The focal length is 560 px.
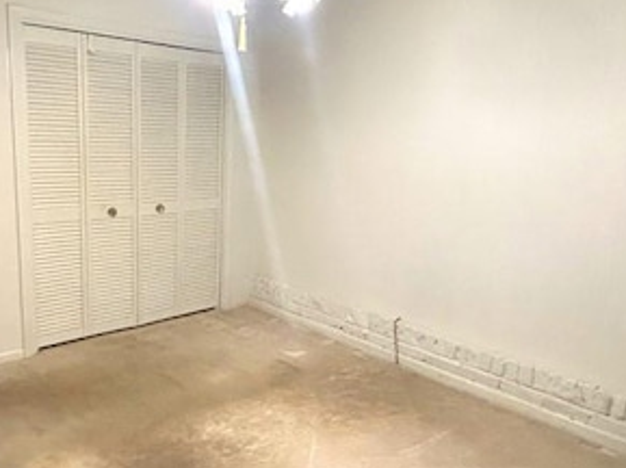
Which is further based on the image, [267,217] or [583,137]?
[267,217]

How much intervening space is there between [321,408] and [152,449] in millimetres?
929

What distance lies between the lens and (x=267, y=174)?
14.1ft

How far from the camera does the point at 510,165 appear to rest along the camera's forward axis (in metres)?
3.09

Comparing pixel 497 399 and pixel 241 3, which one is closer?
pixel 241 3

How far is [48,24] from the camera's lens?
3056 mm

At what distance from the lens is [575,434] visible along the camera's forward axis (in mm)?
2930

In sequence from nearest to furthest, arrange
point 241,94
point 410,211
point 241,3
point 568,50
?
point 241,3, point 568,50, point 410,211, point 241,94

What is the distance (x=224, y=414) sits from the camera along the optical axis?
2812mm

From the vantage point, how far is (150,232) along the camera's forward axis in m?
3.82

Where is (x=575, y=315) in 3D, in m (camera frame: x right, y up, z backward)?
(1.29, -0.41, -2.96)

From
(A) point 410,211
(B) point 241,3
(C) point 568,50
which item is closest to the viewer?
(B) point 241,3

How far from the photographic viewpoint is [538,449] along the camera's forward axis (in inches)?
109

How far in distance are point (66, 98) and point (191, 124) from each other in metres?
0.93

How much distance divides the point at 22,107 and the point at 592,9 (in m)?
2.97

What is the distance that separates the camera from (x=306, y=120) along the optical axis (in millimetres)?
3966

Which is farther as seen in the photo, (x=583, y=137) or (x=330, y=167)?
(x=330, y=167)

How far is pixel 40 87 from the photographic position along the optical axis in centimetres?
309

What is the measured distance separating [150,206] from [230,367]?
125 cm

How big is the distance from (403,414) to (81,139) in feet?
8.12

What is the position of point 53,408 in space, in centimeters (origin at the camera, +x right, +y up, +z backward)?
(-134, -89, -271)

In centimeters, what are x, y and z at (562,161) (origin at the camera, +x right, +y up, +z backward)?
(121, 36, -292)

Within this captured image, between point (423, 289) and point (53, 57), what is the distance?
2603 millimetres
